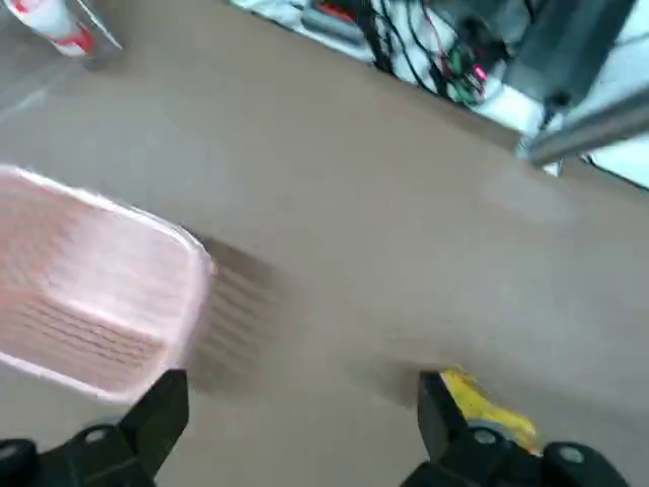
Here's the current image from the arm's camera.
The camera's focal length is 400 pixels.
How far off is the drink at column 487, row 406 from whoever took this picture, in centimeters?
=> 57.3 centimeters
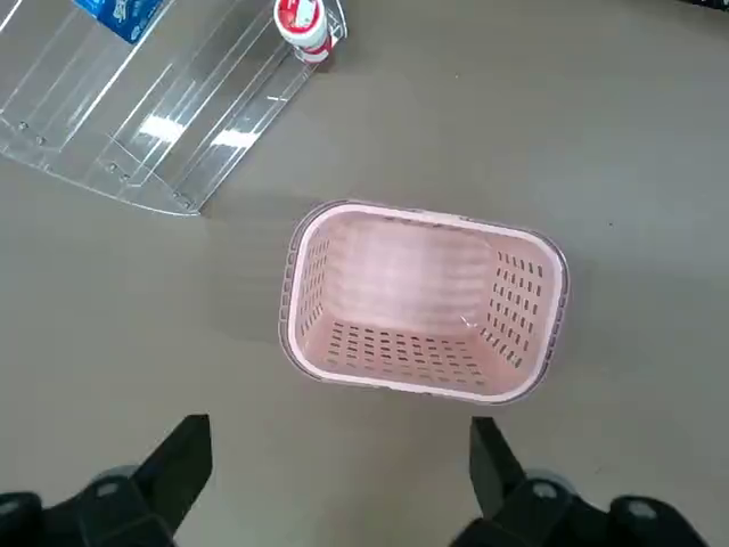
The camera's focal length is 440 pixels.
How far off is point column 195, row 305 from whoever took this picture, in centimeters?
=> 64.5 centimeters
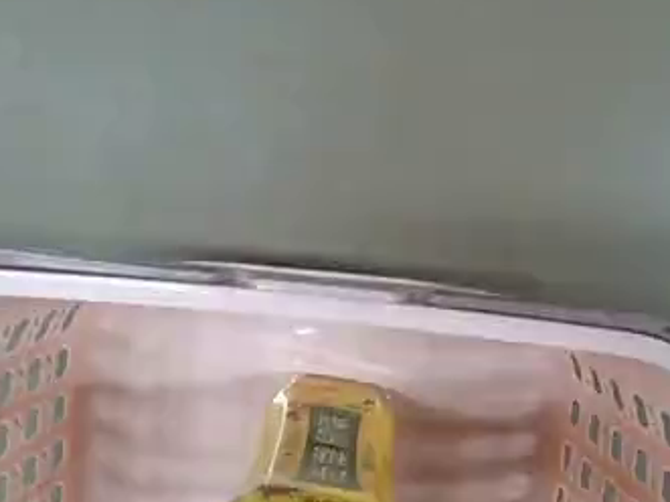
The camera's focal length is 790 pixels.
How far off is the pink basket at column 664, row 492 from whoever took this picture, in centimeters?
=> 27.0 centimeters
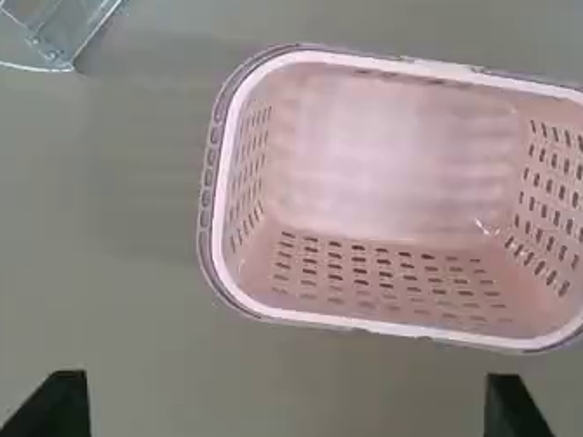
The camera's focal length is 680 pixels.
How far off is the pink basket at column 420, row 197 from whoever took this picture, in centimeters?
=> 63.9 centimeters
